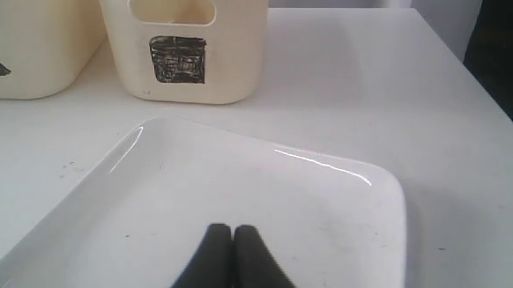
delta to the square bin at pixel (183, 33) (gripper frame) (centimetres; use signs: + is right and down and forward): [-4.1, -2.2, 31.5]
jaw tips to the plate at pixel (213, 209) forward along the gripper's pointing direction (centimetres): 20.3
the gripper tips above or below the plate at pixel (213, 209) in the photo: below
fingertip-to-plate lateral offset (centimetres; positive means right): -1.2
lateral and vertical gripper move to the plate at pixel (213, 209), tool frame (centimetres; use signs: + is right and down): [-1.2, 10.2]
